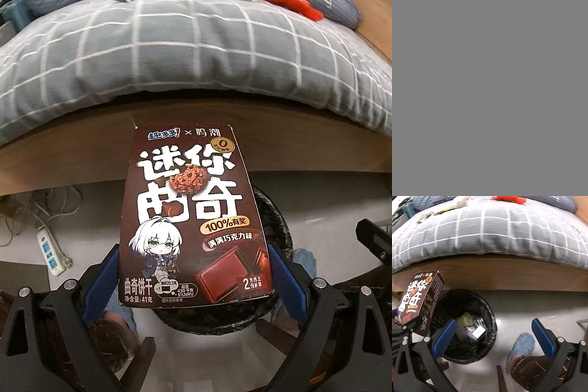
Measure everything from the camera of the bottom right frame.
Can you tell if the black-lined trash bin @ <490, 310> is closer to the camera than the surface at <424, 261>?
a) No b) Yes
a
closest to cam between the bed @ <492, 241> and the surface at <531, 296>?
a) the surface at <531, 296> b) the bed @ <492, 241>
b
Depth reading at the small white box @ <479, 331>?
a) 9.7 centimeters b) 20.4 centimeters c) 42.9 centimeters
c
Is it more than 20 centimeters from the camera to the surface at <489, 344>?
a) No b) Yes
b
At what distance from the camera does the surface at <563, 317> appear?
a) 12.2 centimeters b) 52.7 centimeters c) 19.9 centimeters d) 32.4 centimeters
b
